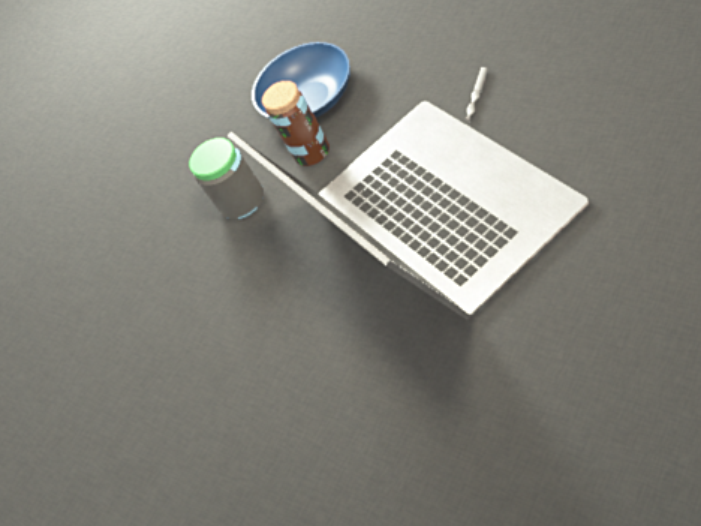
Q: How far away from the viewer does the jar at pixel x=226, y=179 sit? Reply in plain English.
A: Close to 1.34 meters.
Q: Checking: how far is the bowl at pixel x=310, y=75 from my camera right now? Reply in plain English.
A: The bowl at pixel x=310, y=75 sits about 1.55 meters away.
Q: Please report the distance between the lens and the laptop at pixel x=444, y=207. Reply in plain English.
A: Maybe 1.27 meters.
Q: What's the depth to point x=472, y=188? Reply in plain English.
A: Its depth is about 1.28 meters.
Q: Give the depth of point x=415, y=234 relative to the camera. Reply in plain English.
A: Its depth is about 1.26 meters.
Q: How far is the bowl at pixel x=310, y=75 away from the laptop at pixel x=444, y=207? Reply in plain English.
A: That's roughly 0.42 meters.
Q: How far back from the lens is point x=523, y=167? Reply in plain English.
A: Roughly 1.27 meters from the viewpoint.
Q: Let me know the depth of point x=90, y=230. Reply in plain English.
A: That's 1.53 meters.
